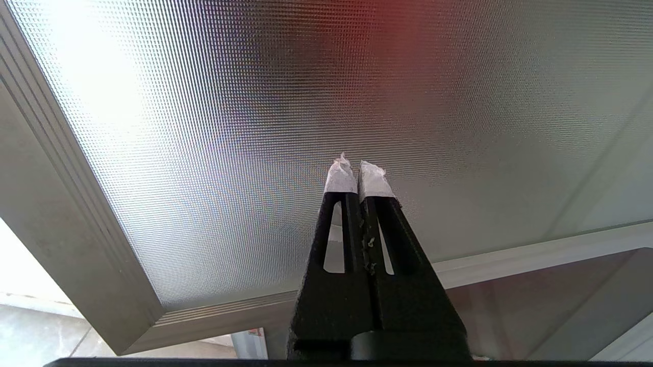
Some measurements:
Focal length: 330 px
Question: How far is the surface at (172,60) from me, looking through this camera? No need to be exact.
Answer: Around 29 centimeters

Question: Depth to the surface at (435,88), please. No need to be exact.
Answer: Around 33 centimeters

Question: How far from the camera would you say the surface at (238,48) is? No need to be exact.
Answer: Around 29 centimeters

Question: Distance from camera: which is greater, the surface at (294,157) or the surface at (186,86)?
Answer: The surface at (294,157)

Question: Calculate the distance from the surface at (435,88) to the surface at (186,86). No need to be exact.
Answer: Around 24 centimeters

